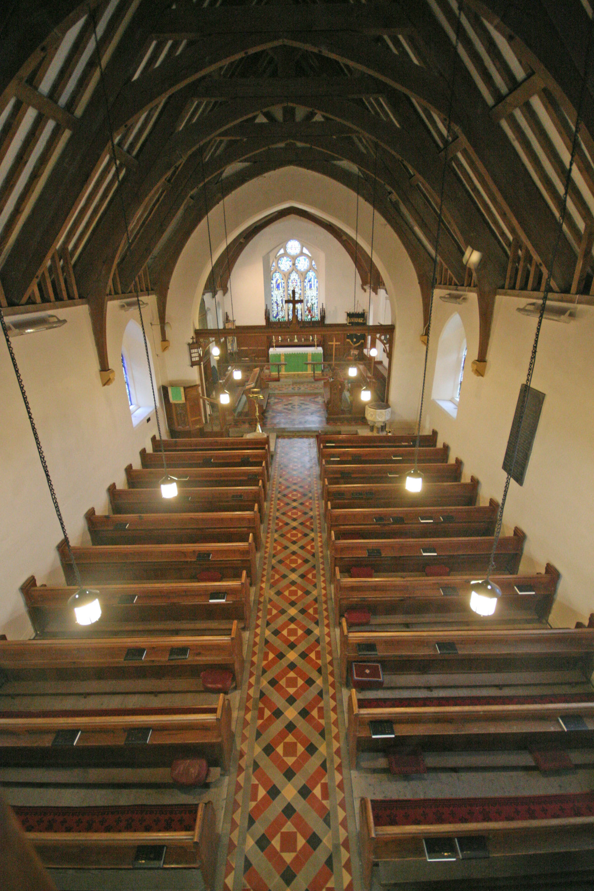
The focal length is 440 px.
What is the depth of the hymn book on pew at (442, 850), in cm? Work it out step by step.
Endpoints: (424, 849), (457, 849)
True size ≈ 28.4 cm
Size in the image = 457 − 424 = 33 px
Distance from the camera = focal length × true size ÷ size in the image = 440 × 28.4 ÷ 33 = 378.7 cm
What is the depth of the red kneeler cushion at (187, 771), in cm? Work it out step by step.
Endpoints: (170, 771), (207, 771)
True size ≈ 39.2 cm
Size in the image = 207 − 170 = 37 px
Distance from the camera = focal length × true size ÷ size in the image = 440 × 39.2 ÷ 37 = 466.2 cm
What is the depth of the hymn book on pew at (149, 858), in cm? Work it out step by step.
Endpoints: (134, 856), (165, 856)
True size ≈ 26.1 cm
Size in the image = 165 − 134 = 31 px
Distance from the camera = focal length × true size ÷ size in the image = 440 × 26.1 ÷ 31 = 370.5 cm
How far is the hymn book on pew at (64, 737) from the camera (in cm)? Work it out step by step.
Endpoints: (52, 746), (80, 730)
True size ≈ 34.4 cm
Size in the image = √((80 − 52)² + (746 − 730)²) = 32 px
Distance from the camera = focal length × true size ÷ size in the image = 440 × 34.4 ÷ 32 = 473.0 cm
